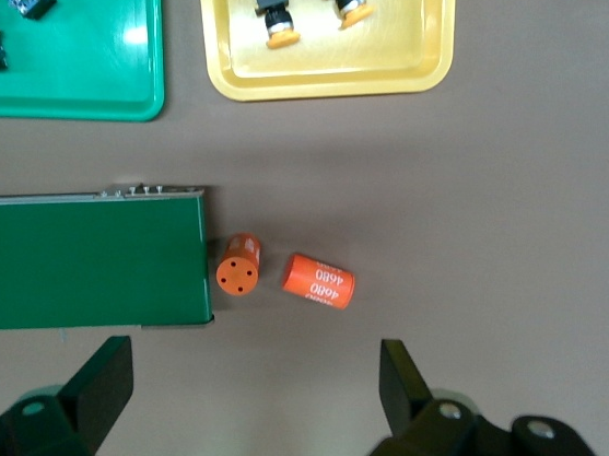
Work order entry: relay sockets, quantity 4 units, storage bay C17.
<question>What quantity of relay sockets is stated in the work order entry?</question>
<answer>4 units</answer>
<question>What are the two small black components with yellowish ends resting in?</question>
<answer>They are resting in the yellow tray.</answer>
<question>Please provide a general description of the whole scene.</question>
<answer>The photo shows a plain grey surface viewed from above, with a green tray and a yellow tray at the top, each holding small parts. A green box-like object with a metallic edge lies at the left, and two orange cylindrical parts lie beside it. The dark fingers of a gripper are visible at the bottom.</answer>
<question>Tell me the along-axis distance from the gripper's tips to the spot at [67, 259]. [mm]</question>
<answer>295 mm</answer>
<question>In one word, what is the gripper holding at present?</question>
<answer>Nothing</answer>
